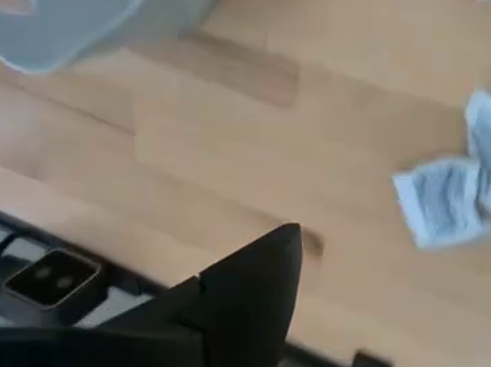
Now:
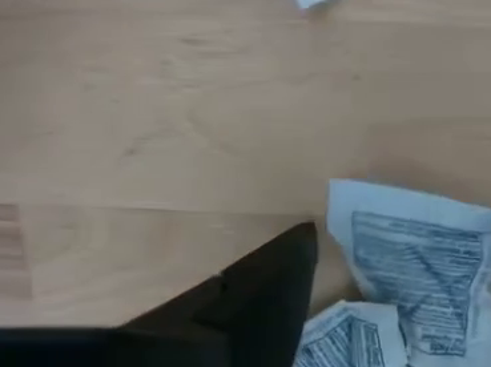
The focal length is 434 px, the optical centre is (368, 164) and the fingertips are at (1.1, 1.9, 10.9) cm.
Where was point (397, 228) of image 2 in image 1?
out of view
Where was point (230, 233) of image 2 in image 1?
[411, 108]
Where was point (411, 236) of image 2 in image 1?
out of view
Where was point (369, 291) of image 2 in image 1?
[473, 153]
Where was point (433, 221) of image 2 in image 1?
out of view
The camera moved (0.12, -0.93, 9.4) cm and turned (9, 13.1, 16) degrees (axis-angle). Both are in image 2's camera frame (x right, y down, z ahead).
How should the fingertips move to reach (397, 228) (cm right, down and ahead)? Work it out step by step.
Same point in image 1: out of view, so can't triangulate
Depth by eye ≈ 9.2 cm
Right of the camera = (x − centre x) × depth ÷ focal length = (397 − 368) × 9.2 ÷ 434 = 0.6 cm
Down from the camera = (y − centre y) × depth ÷ focal length = (228 − 164) × 9.2 ÷ 434 = 1.4 cm
From the fingertips = (right, down, depth) − fingertips = (0.6, 1.4, 9.2) − (1.1, 1.9, 10.9) = (-0.5, -0.5, -1.7) cm
Would the fingertips close on that exact spot? maybe
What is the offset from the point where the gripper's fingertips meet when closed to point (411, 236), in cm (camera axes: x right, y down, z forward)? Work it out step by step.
Same point in image 1: out of view, so can't triangulate
Depth by eye ≈ 9.2 cm
Right of the camera = (x − centre x) × depth ÷ focal length = (411 − 368) × 9.2 ÷ 434 = 0.9 cm
Down from the camera = (y − centre y) × depth ÷ focal length = (236 − 164) × 9.2 ÷ 434 = 1.5 cm
From the fingertips = (right, down, depth) − fingertips = (0.9, 1.5, 9.2) − (1.1, 1.9, 10.9) = (-0.2, -0.4, -1.7) cm
Would the fingertips close on that exact spot? yes
